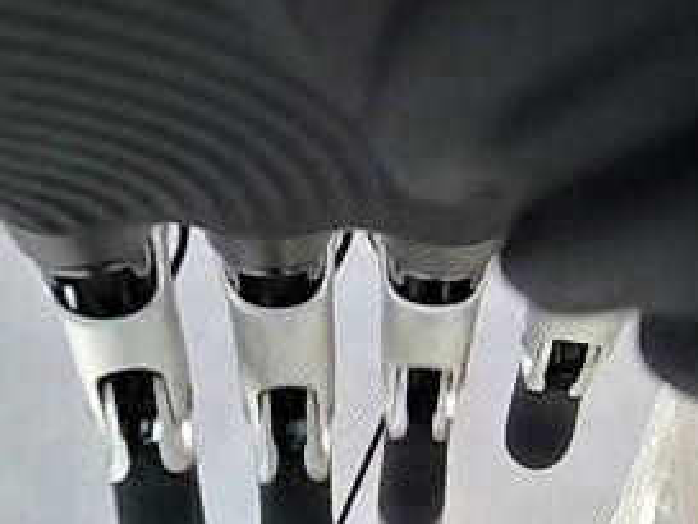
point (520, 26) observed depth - 5.8 cm
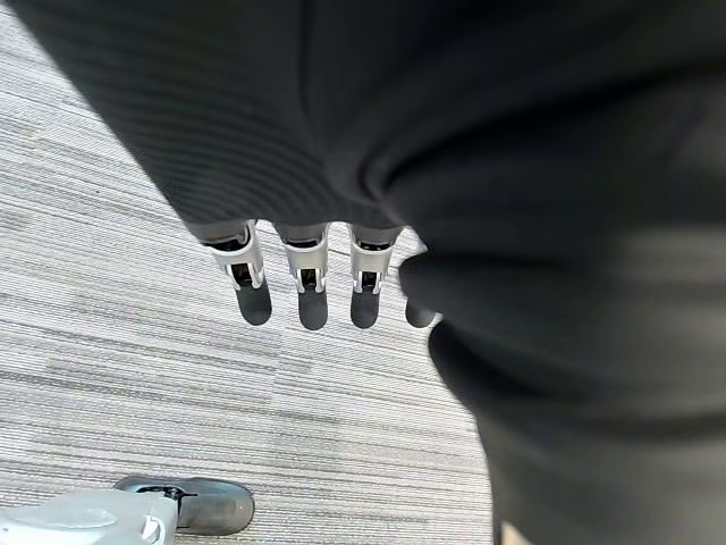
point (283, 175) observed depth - 7.7 cm
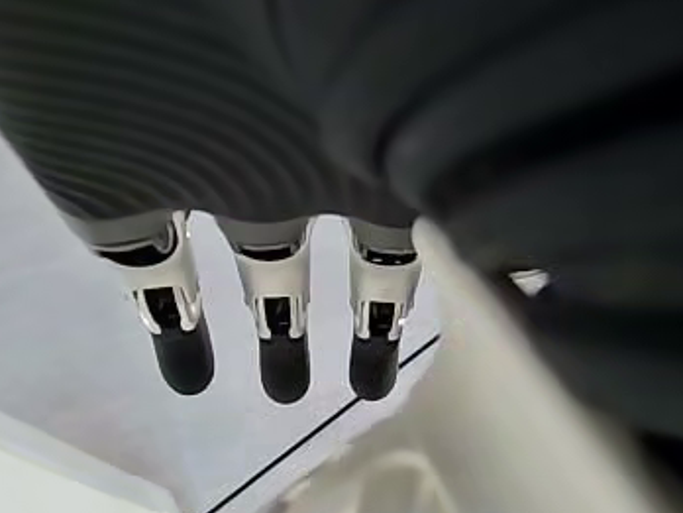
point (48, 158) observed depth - 9.1 cm
